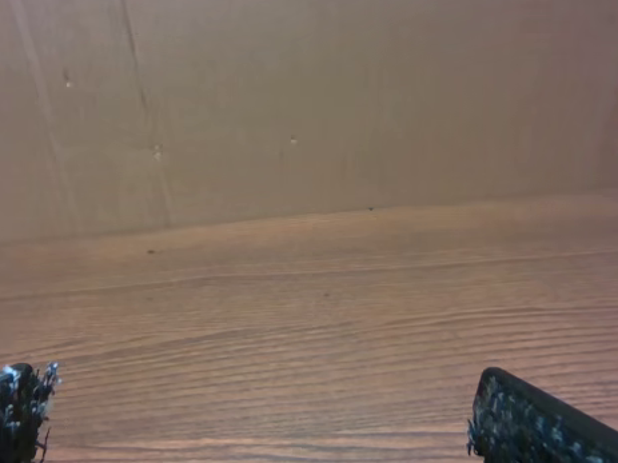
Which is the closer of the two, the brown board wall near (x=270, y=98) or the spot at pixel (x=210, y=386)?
spot at pixel (x=210, y=386)
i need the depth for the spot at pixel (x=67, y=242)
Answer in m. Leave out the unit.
0.617
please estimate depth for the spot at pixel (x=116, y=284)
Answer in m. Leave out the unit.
0.495
